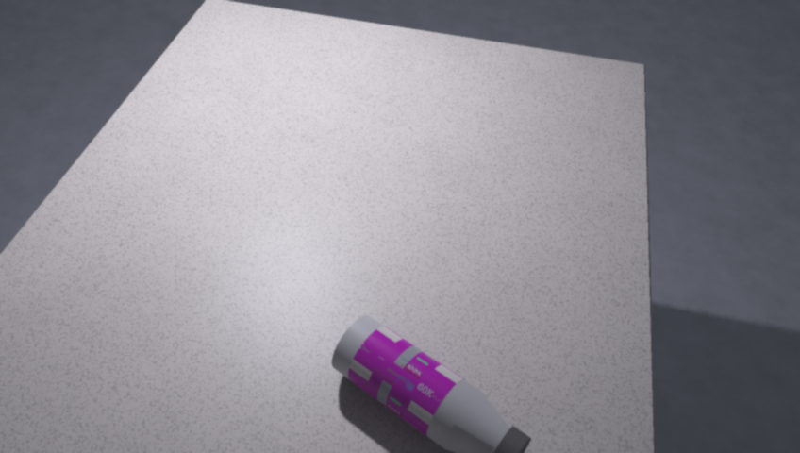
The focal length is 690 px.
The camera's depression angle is 48°.
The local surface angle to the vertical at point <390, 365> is 68°.
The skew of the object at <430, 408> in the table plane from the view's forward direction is 55°.
